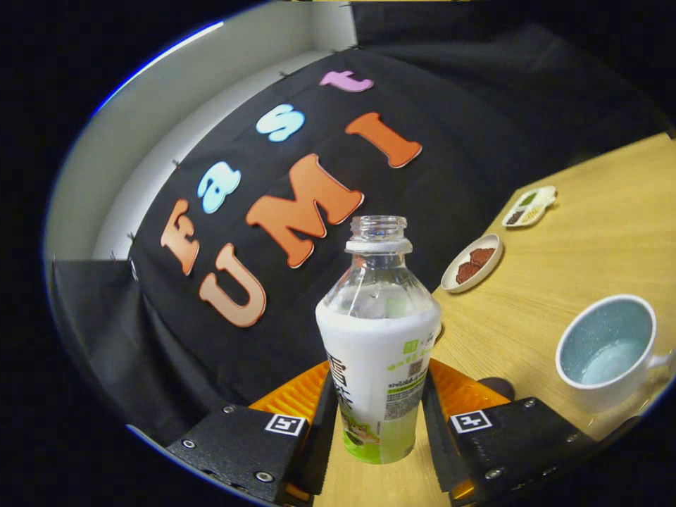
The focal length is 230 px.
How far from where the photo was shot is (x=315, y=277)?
0.726m

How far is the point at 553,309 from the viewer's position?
0.662 ft

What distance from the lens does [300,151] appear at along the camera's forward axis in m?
0.761

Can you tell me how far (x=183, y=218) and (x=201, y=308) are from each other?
1.479 ft

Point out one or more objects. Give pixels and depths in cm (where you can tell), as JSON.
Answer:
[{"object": "uncapped bottle", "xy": [378, 338], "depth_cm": 8.2}, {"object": "table", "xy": [598, 232]}, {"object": "cup", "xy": [608, 348]}]

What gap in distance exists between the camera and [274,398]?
0.298 feet

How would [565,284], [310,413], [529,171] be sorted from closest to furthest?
[310,413]
[565,284]
[529,171]

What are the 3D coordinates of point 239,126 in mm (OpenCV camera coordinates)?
(-499, -685, 865)

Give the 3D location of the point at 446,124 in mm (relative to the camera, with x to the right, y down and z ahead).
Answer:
(392, -587, 693)

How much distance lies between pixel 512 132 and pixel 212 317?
152.2 centimetres

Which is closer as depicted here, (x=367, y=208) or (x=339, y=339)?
(x=339, y=339)

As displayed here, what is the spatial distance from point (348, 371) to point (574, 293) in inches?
12.77

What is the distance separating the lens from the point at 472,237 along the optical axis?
661 mm

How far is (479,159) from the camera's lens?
2.195ft

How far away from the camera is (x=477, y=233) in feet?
2.166

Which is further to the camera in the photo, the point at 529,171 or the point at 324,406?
the point at 529,171

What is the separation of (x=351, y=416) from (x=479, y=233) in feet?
2.450

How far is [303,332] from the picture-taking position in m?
0.731
